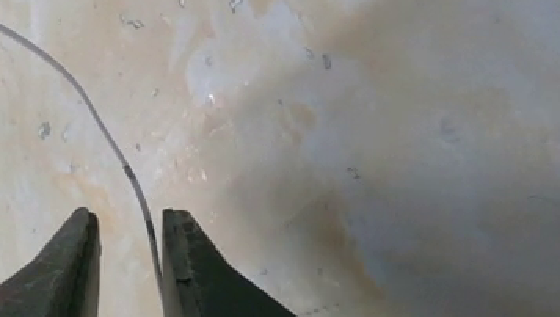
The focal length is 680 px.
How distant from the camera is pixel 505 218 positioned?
11.7 centimetres

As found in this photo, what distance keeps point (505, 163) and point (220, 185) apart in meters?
0.069

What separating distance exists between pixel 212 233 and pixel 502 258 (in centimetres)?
7.2

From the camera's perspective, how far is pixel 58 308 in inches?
3.45

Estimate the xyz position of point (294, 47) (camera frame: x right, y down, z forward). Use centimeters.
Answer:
(0.2, -2.3, 14.2)

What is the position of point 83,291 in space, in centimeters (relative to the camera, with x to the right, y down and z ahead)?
(-3.3, 2.2, 11.0)

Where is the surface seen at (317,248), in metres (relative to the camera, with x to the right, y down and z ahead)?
(0.007, 0.019, 0.145)

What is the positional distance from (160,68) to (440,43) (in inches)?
3.08

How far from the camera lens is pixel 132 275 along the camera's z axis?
194 mm

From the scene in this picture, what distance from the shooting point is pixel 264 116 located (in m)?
0.151

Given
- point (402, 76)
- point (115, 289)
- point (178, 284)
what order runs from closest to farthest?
point (178, 284) < point (402, 76) < point (115, 289)

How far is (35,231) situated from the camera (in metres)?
0.236

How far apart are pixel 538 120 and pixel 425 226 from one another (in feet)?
0.090

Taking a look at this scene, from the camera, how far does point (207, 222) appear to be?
168mm

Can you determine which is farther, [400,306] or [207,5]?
[207,5]

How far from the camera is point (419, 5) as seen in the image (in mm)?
122

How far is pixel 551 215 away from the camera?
4.43 inches

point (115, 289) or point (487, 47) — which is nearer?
point (487, 47)

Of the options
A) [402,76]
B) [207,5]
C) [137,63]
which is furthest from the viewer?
[137,63]

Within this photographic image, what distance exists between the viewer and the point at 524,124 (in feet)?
0.371

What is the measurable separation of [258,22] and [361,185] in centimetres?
4.2

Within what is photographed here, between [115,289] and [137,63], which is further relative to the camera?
[115,289]

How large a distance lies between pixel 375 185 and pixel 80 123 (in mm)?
108
